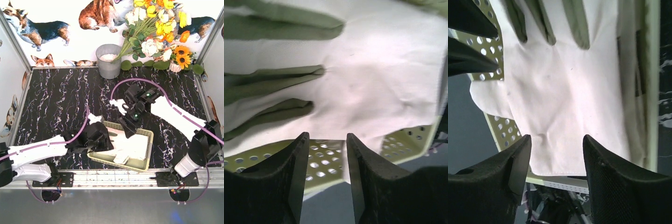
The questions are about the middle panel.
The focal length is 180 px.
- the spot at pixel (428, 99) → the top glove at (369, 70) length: 9.4 cm
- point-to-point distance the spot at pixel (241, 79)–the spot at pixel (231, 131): 4.0 cm
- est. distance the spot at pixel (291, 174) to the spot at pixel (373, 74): 14.5 cm
